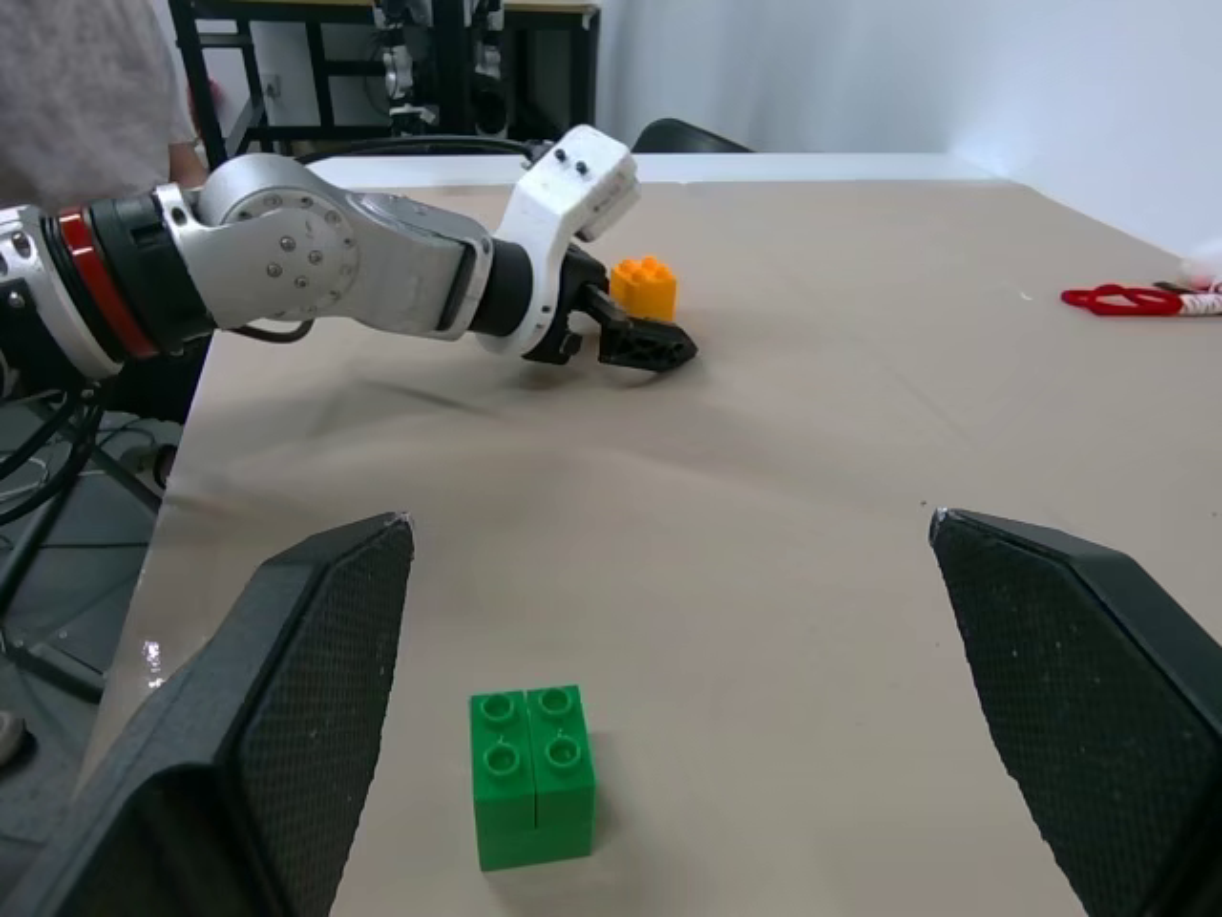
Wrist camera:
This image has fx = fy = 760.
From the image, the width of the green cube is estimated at 3 centimeters.
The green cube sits 19 centimeters from the camera.
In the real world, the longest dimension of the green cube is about 5 centimeters.
